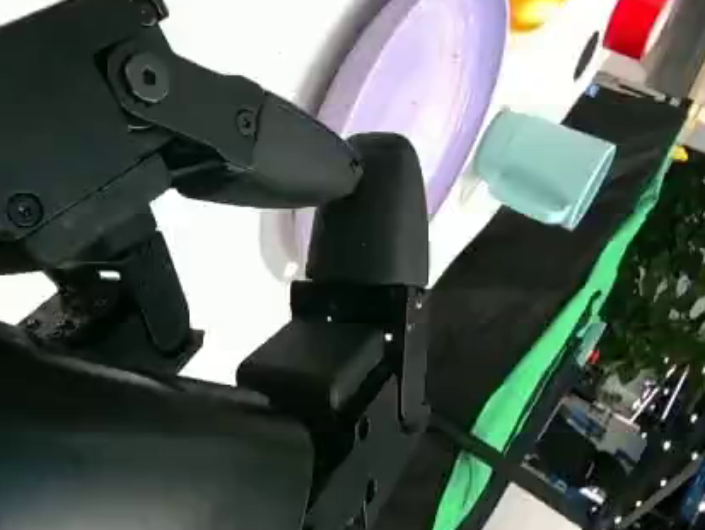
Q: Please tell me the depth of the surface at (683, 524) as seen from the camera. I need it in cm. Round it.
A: roughly 498 centimetres
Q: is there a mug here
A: yes
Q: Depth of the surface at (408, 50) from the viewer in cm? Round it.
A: roughly 36 centimetres
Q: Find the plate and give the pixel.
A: (420, 64)
